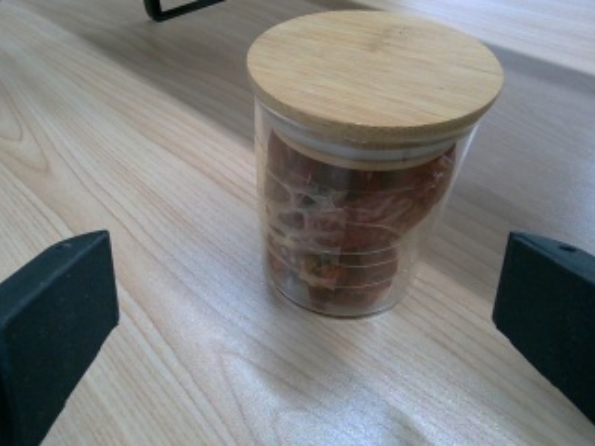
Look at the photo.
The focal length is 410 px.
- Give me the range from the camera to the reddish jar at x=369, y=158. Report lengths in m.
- 0.092 meters
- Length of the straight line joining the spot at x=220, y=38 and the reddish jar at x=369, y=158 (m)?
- 0.266 meters
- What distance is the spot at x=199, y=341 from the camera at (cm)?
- 13.5 centimeters
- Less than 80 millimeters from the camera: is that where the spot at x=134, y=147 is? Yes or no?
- no
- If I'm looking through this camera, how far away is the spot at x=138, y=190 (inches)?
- 7.4 inches
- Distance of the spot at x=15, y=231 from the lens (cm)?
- 16.9 centimeters
